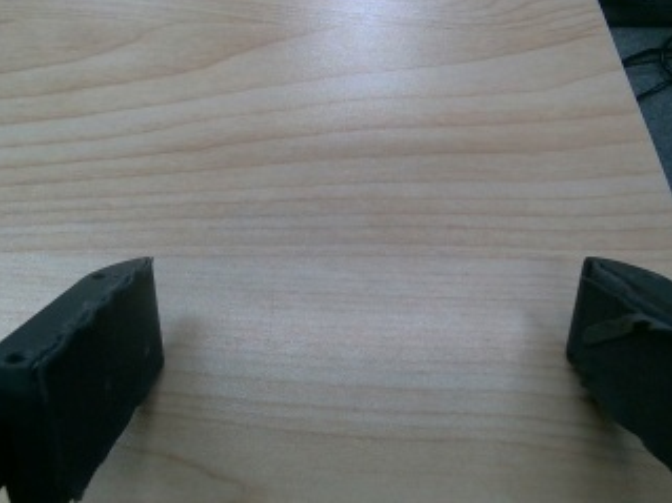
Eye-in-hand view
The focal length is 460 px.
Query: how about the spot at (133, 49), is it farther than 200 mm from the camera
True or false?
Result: False.
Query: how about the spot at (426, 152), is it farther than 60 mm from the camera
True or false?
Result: True.
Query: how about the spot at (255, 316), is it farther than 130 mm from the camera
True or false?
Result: False.
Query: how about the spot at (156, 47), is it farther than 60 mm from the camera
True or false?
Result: True.
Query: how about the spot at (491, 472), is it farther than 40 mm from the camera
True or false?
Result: True.
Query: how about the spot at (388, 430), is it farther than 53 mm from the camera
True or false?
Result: True.
